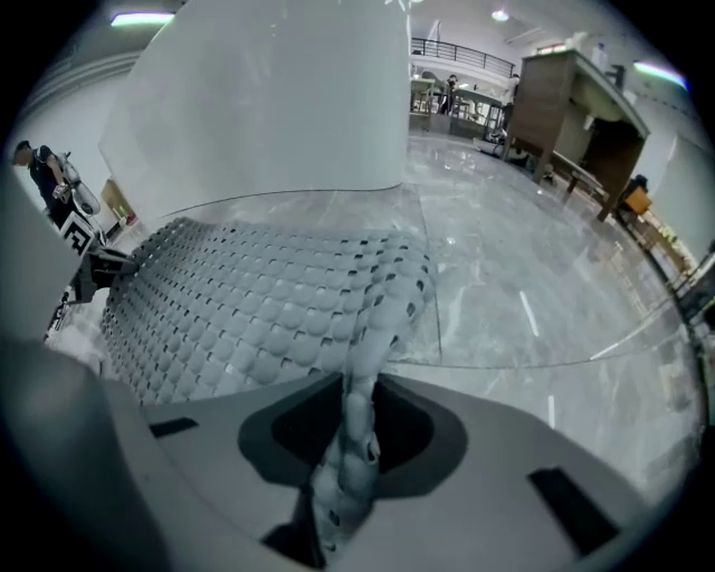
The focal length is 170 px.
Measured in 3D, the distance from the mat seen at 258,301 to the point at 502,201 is 57.5 cm.
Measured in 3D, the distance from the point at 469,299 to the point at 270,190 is 47.7 cm.
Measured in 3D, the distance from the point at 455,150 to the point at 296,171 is 103.5 cm.
